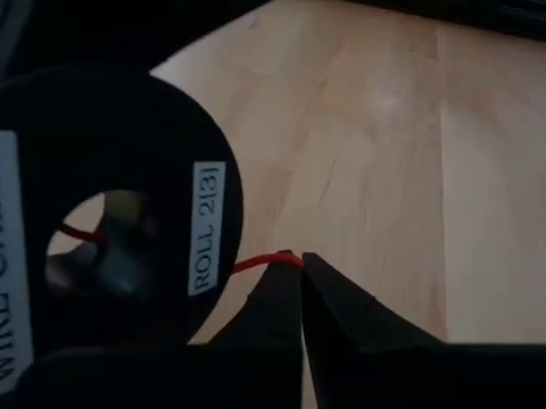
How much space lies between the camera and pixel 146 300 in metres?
0.090

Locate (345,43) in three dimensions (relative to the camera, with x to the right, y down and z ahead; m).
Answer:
(0.067, -0.150, 0.344)

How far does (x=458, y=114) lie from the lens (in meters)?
0.280

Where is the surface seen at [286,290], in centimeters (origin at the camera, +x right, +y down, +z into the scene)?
(0.3, 1.8, 7.9)

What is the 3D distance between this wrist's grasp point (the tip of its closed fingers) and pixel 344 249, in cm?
7.8

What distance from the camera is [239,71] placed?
292 mm

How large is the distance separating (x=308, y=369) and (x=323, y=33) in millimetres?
316

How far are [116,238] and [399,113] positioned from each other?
238 mm

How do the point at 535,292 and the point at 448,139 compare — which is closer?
the point at 535,292

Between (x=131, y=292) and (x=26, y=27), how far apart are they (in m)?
0.059

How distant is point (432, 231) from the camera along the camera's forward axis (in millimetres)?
196

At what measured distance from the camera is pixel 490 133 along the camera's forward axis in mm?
266

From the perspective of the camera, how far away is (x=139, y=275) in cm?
8.9

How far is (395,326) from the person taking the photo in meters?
0.064

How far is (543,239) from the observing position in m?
0.200

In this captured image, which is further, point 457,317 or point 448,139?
point 448,139

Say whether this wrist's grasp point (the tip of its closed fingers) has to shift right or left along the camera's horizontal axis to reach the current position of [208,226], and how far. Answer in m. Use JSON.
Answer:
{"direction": "left", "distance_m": 0.025}

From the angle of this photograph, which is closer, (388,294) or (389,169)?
(388,294)

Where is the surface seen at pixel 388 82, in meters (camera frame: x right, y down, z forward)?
(0.095, -0.100, 0.303)

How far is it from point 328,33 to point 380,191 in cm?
21.3

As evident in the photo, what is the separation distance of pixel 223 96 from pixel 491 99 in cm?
21.7

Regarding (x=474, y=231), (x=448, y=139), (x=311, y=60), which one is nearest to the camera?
(x=474, y=231)

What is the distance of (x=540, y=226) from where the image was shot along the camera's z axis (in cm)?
20.7

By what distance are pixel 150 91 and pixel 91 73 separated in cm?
1.1

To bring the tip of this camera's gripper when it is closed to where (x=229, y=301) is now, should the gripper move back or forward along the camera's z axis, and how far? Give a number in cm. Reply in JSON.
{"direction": "forward", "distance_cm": 4.9}

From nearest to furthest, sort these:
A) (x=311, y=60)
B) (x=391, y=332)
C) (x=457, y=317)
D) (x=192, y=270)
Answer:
(x=391, y=332) < (x=192, y=270) < (x=457, y=317) < (x=311, y=60)

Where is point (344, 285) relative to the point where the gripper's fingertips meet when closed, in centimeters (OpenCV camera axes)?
(0.7, -0.2, -2.7)
